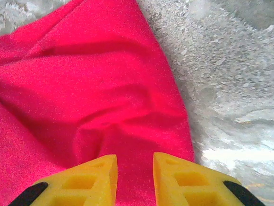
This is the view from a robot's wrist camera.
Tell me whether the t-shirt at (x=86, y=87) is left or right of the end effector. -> left
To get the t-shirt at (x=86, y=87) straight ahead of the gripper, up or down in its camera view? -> up
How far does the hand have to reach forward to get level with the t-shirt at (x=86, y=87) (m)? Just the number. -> 0.055
